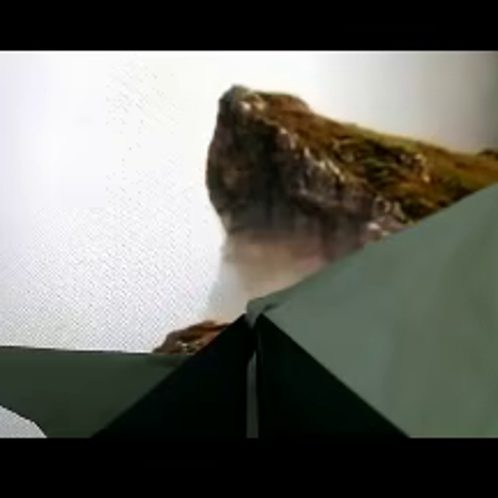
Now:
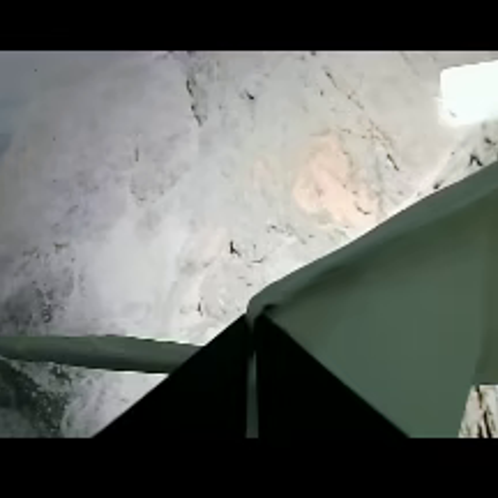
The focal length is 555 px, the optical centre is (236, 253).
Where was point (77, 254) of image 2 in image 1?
out of view
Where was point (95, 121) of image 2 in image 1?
out of view
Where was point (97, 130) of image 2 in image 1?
out of view
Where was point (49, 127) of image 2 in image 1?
out of view
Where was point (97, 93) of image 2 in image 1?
out of view
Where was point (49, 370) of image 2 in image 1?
out of view
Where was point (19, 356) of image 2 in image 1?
out of view
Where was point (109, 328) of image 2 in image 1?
out of view
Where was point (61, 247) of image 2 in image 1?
out of view
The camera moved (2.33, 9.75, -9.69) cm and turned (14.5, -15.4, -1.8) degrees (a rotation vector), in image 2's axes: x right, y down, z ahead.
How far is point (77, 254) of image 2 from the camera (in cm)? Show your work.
Match in image 1: out of view, so can't triangulate
Estimated depth ≈ 42.2 cm
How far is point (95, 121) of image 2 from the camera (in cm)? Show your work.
Match in image 1: out of view, so can't triangulate
Estimated depth ≈ 42.1 cm
